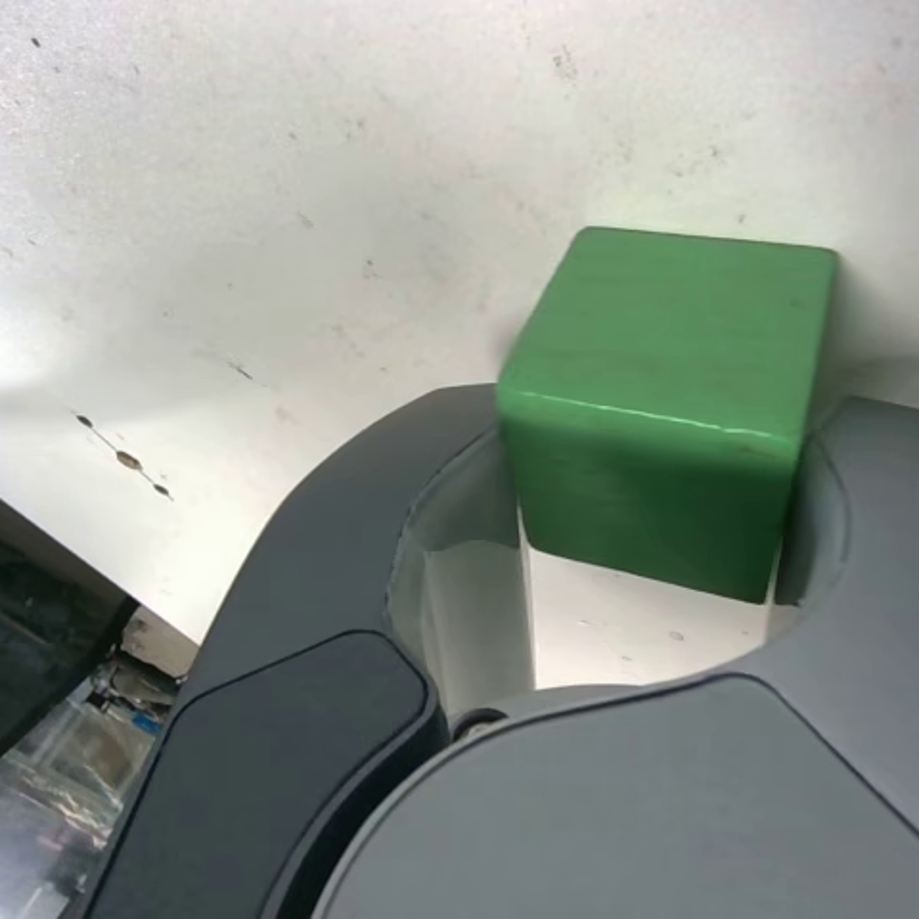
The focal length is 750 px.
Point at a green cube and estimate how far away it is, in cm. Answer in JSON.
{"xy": [657, 378], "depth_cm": 9.8}
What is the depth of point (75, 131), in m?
0.15
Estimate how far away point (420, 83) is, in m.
0.12
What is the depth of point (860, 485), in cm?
8.4
